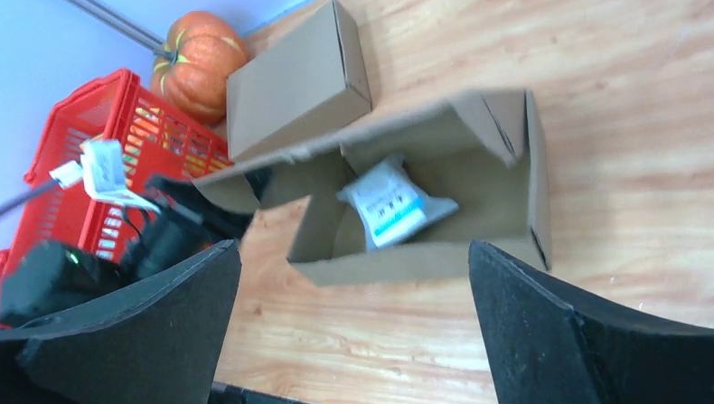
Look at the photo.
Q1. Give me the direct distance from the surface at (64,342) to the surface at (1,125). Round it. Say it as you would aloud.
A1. thirty-five inches

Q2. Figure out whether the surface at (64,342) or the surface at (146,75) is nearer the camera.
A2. the surface at (64,342)

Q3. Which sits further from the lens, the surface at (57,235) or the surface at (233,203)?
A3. the surface at (57,235)

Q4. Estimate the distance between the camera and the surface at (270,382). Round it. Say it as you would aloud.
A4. twenty-two inches

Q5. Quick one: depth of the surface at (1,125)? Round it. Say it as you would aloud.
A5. twenty-seven inches

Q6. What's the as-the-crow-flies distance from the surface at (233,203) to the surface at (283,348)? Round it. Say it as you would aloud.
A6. eleven inches

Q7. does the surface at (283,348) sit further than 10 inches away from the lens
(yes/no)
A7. yes

